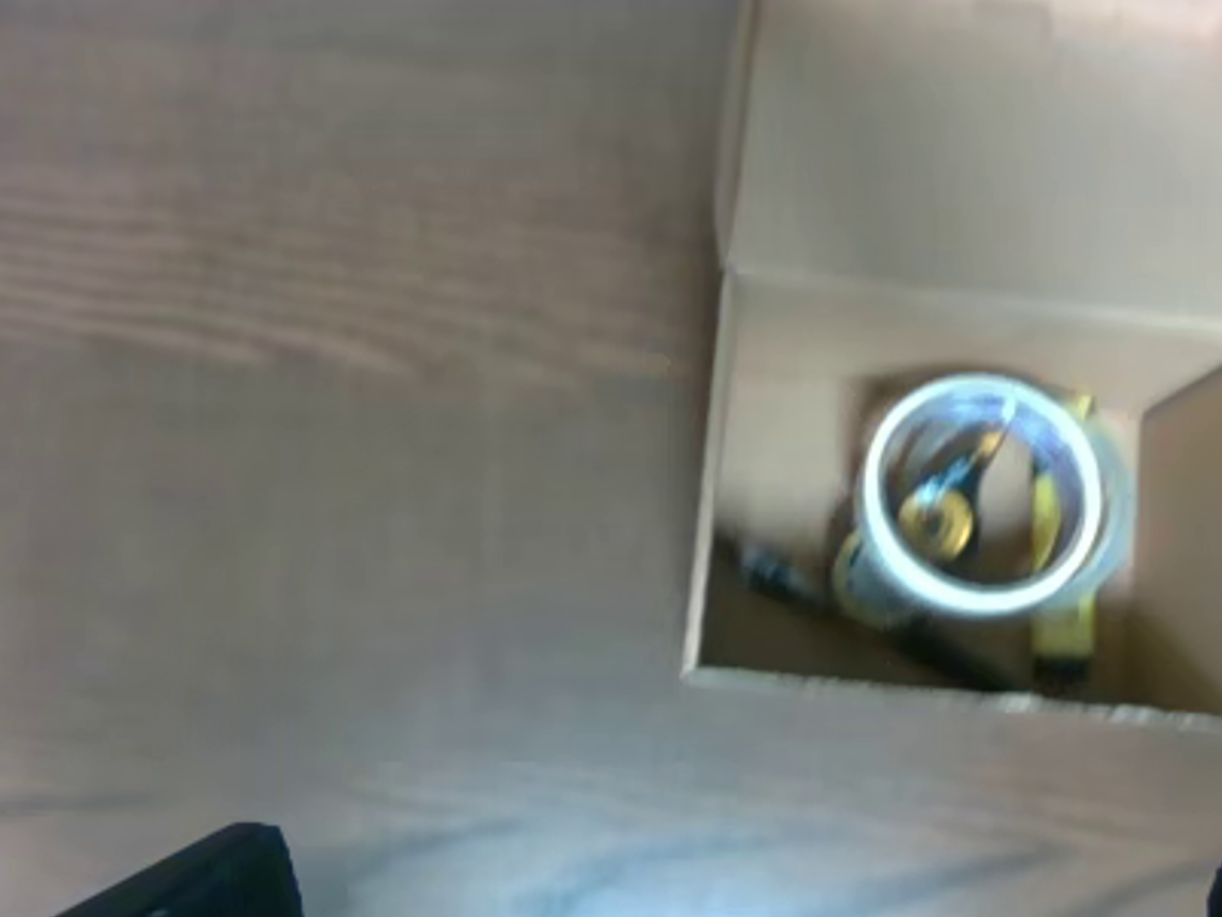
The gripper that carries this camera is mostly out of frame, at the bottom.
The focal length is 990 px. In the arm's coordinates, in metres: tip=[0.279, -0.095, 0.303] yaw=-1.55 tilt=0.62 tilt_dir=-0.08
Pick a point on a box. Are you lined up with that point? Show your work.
Box: pixel (1037, 178)
Where the gripper would land if it went straight down: (684, 739)
Offset right in the picture ≈ 0.116 m
Offset up in the picture ≈ 0.196 m
Picture right, in the arm's axes = (cos(yaw), sin(yaw)) = (cos(-1.55), sin(-1.55)) = (0.021, -1.000)
Picture up, in the arm's axes = (-sin(yaw), cos(yaw)) = (1.000, 0.021)
Move = offset right * picture right + offset up * picture up = 0.116 * (0.021, -1.000) + 0.196 * (1.000, 0.021) = (0.198, -0.112) m
New position = tip + move = (0.279, -0.095) + (0.198, -0.112) = (0.477, -0.207) m
Length of the move = sqrt(0.198^2 + (-0.112)^2) = 0.227 m
Lined up (within 0.02 m)? 0.227 >= 0.02, so no
